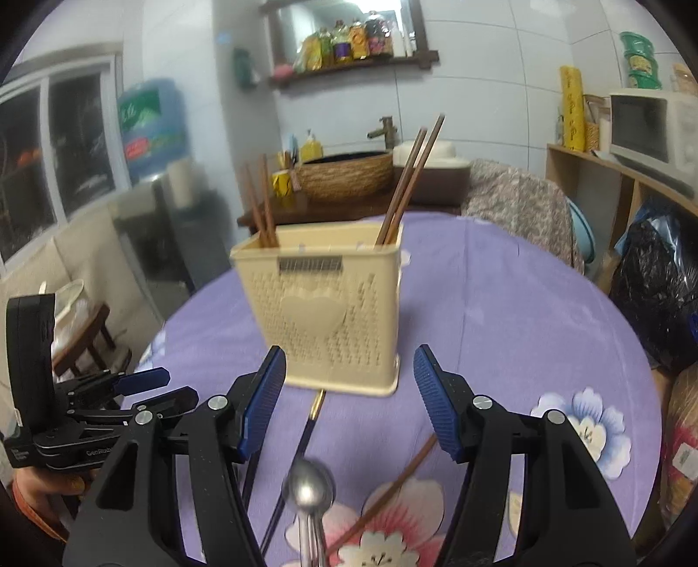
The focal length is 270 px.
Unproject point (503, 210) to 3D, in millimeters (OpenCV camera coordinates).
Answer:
(442, -204, 662)

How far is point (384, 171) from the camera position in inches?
32.84

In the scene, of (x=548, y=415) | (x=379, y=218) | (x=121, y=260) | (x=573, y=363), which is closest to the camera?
(x=548, y=415)

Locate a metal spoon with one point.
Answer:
(310,489)

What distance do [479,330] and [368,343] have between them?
16.9cm

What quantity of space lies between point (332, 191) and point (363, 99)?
54.7 centimetres

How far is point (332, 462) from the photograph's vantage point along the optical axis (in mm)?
200

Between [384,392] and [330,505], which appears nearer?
[330,505]

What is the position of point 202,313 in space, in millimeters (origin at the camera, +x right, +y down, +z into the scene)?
(-258, 56, 419)

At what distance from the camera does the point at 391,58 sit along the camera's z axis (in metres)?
0.79

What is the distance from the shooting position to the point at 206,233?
97.6 centimetres

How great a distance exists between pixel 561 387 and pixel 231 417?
31.1cm

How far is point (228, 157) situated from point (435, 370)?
105.3cm

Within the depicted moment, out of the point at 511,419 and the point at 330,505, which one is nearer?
the point at 511,419

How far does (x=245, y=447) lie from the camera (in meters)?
0.06

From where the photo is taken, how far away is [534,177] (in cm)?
61.7

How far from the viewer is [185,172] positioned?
28.90 inches

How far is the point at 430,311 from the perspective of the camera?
35.4 cm

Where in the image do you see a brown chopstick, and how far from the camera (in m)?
(395, 486), 0.173 m
